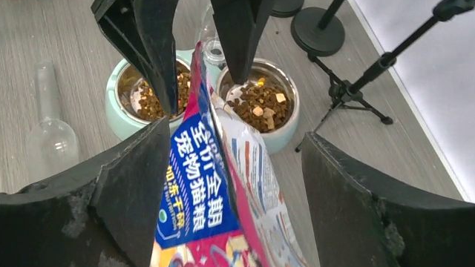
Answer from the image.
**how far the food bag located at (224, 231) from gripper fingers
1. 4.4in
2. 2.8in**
1

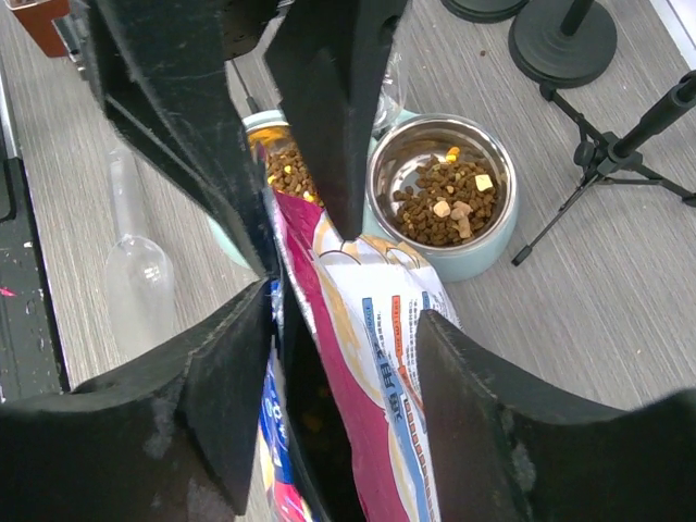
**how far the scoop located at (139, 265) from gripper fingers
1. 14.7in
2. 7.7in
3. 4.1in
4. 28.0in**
1

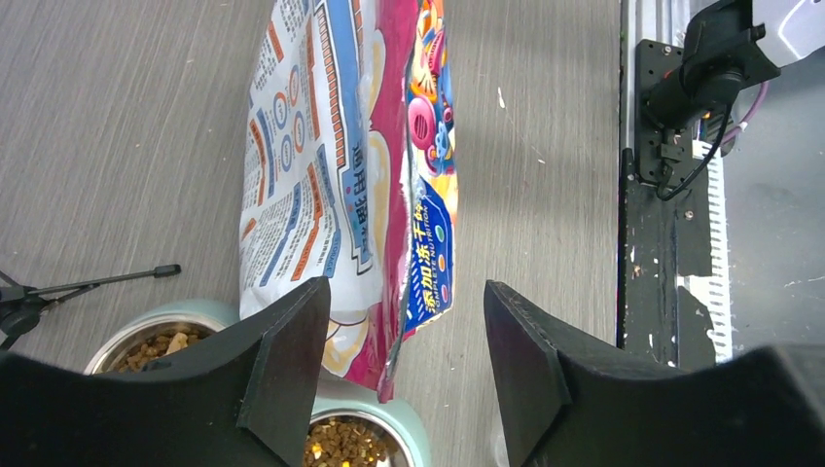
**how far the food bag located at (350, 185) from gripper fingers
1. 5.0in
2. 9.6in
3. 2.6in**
3

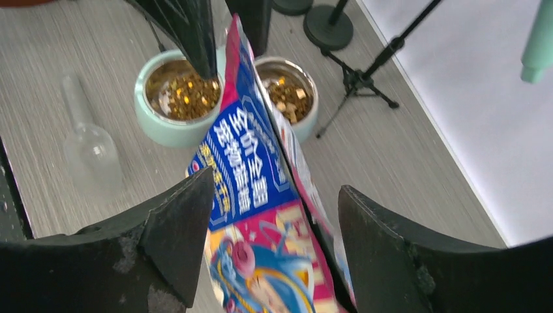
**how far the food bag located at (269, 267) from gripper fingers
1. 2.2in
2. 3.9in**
2

